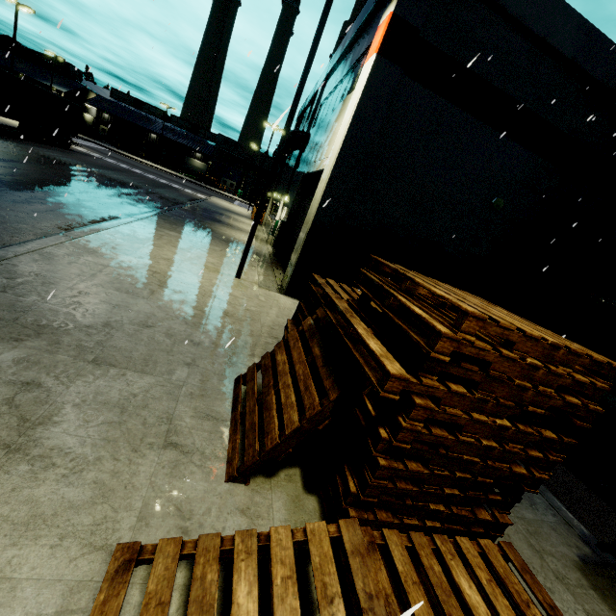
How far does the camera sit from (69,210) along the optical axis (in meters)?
11.1

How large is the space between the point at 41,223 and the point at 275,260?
956 centimetres

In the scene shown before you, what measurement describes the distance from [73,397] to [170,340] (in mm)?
1932

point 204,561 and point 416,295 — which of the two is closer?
point 204,561

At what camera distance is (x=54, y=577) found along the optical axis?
215 cm

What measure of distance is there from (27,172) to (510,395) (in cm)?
1958

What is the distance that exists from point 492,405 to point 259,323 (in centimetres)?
562

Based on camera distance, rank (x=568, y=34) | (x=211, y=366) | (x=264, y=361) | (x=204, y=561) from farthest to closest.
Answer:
(x=568, y=34) → (x=211, y=366) → (x=264, y=361) → (x=204, y=561)

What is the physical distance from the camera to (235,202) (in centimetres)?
4850

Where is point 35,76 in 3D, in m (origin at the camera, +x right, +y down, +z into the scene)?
(-45.40, -38.52, 51.25)

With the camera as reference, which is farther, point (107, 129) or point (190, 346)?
point (107, 129)

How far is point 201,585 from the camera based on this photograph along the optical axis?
85.9 inches

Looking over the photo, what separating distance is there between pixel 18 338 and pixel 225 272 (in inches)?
261

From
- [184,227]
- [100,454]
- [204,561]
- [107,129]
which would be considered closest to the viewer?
[204,561]

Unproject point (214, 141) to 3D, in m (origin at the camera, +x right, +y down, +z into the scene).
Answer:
(-21.67, -38.34, 71.12)

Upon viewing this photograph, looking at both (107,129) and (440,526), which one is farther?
(107,129)

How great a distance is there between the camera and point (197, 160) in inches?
2736

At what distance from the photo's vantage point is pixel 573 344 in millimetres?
3180

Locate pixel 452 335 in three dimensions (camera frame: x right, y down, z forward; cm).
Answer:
(109, 21, 232)

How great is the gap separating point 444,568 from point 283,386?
253cm

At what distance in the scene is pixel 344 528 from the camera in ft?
8.69

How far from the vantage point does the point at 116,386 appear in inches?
156

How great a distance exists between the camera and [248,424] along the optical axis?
379 cm
